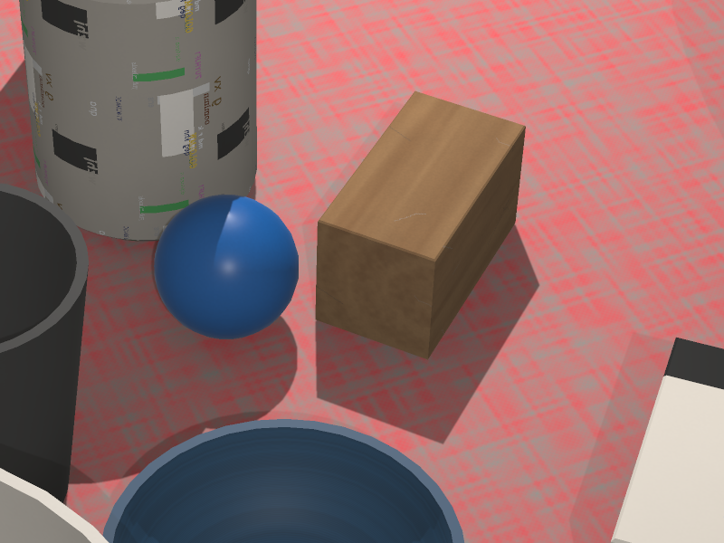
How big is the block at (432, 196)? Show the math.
Real size ≈ 8.0 cm
Opposite edges: (347, 331), (486, 113)
Apparent size = √((486 − 347)² + (331 − 113)²) = 259 px
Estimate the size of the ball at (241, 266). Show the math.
Real size ≈ 4.2 cm
Opposite edges: (154, 266), (298, 266)
Apparent size = 298 − 154 = 144 px
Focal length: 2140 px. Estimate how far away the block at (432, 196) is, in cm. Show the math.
Distance = focal length × real size ÷ apparent size = 2140 × 8.0 ÷ 259 = 66.1 cm
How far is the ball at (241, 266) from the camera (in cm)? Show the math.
Distance = focal length × real size ÷ apparent size = 2140 × 4.2 ÷ 144 = 62.4 cm
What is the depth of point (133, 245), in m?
0.669
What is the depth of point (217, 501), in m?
0.576
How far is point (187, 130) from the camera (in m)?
0.637
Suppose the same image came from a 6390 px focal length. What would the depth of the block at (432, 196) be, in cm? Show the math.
Distance = focal length × real size ÷ apparent size = 6390 × 8.0 ÷ 259 = 197.4 cm
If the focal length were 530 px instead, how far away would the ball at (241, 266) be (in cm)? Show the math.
Distance = focal length × real size ÷ apparent size = 530 × 4.2 ÷ 144 = 15.5 cm
